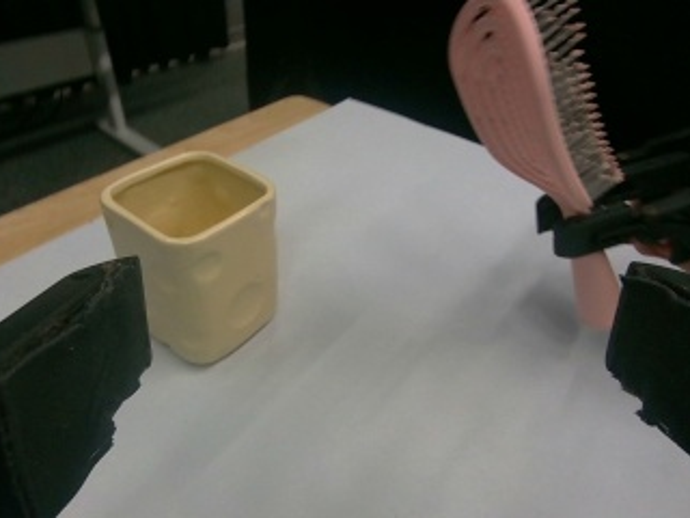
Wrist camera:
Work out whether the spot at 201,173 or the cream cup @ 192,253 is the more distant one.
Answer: the spot at 201,173
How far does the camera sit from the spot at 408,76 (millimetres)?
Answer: approx. 1162 millimetres
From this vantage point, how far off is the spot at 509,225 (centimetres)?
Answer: approx. 46.6 centimetres
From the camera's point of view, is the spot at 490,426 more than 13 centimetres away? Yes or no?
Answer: yes
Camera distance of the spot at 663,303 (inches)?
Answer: approx. 3.1 inches
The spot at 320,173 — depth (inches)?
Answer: approx. 20.2 inches
